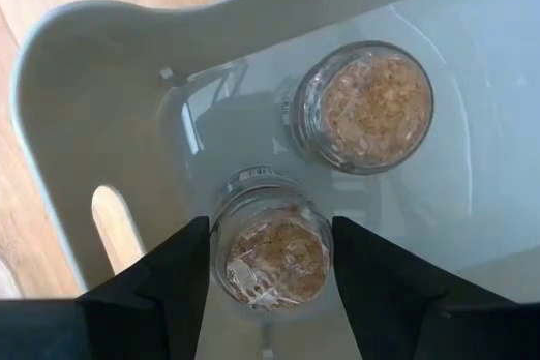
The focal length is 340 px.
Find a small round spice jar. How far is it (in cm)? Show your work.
Position in the image: (359, 111)
Endpoints: (328, 164), (400, 48)
Apparent size = √((400 − 328)² + (164 − 48)²) = 137 px
Actual size ≈ 3.7 cm
Depth = focal length × actual size ÷ apparent size = 340 × 3.7 ÷ 137 = 9.2 cm
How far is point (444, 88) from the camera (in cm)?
14.4
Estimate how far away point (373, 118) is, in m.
0.092
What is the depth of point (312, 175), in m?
0.150
